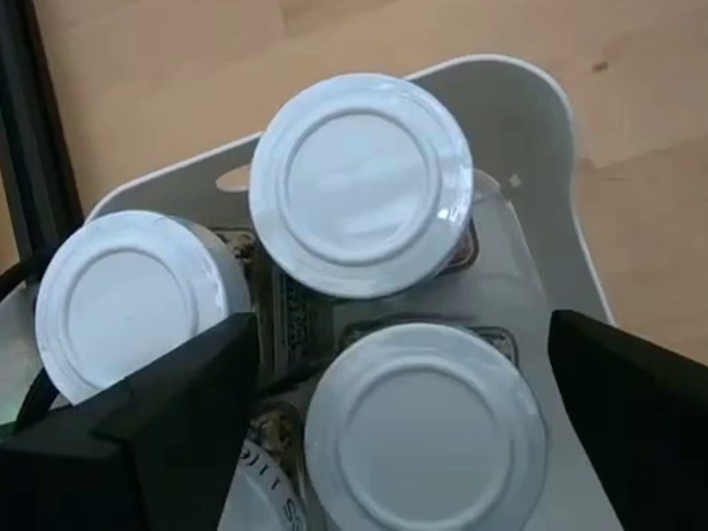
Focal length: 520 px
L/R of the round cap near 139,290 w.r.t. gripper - left
